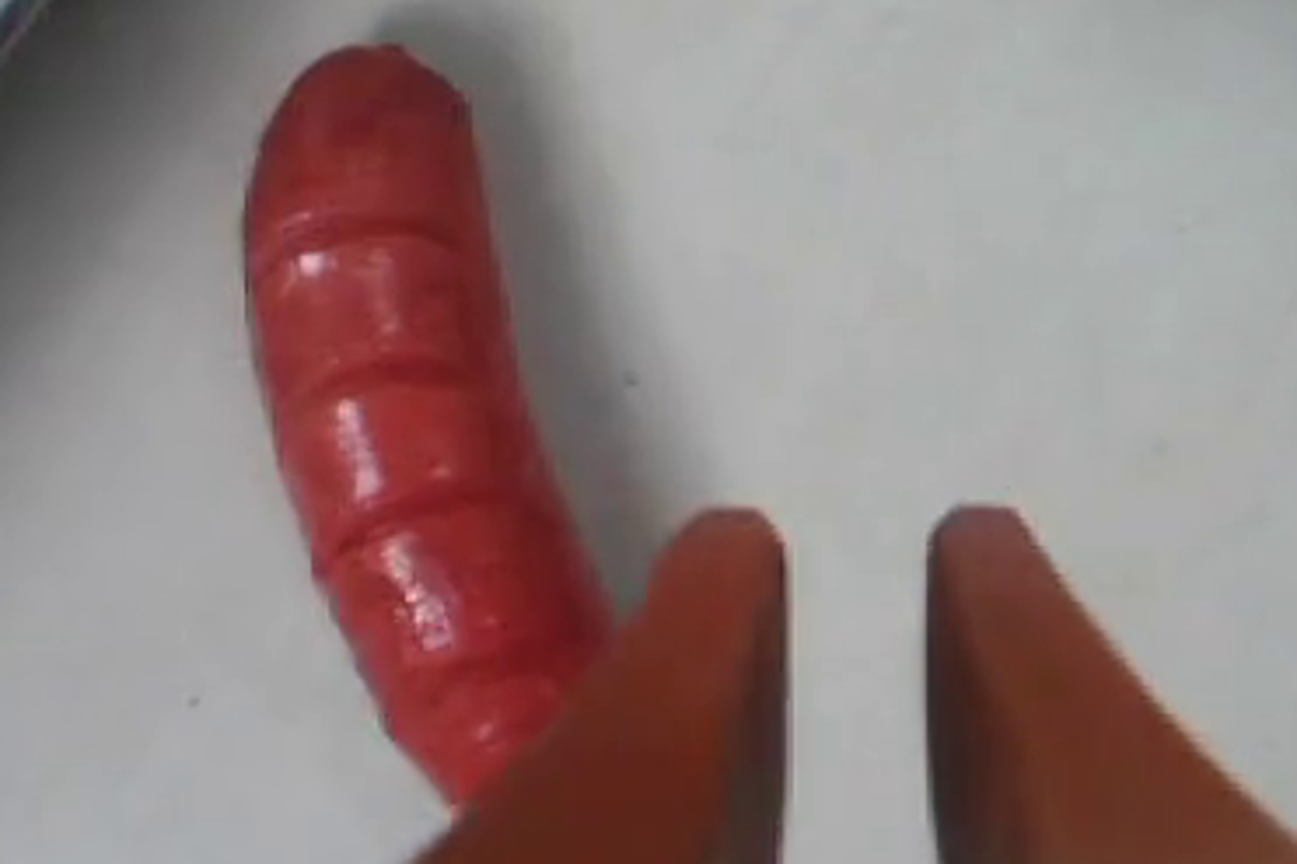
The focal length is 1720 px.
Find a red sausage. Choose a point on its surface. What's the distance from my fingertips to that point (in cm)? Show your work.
Where the fingertips would meet: at (862, 646), depth: about 12.0 cm
Red sausage: at (389, 372), depth: about 18.5 cm
Forward = object depth - fingertip depth = 18.5 - 12.0 = 6.5 cm
Right of the fingertips: about -5.0 cm
Down from the fingertips: about -1.2 cm
Total distance = sqrt(forward^2 + right^2 + down^2) = sqrt(6.5^2 + (-5.0)^2 + (-1.2)^2) = 8.3 cm
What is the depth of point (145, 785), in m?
0.20
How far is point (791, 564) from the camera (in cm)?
21.6
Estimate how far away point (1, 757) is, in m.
0.20
